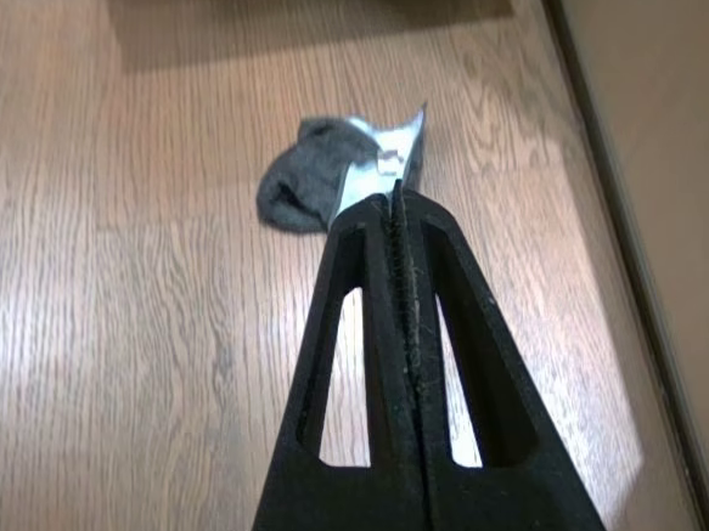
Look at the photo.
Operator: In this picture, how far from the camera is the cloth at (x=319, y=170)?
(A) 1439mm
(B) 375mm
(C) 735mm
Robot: (C) 735mm
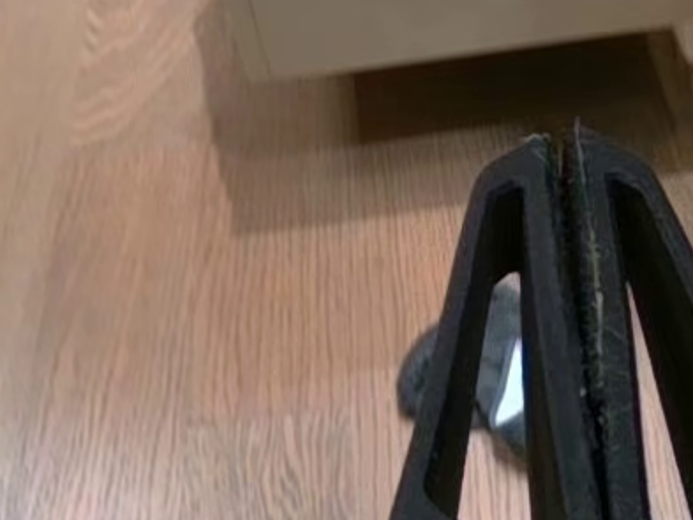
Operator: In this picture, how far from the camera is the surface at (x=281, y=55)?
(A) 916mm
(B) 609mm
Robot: (A) 916mm
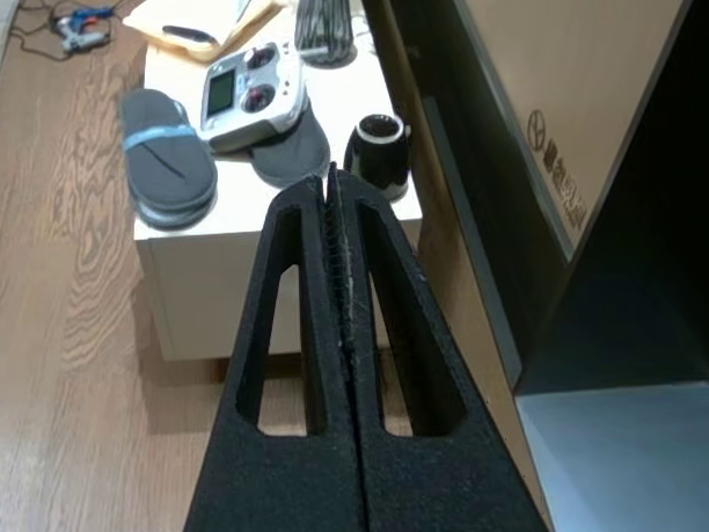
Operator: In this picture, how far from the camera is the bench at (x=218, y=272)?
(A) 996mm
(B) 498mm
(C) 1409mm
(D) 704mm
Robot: (A) 996mm
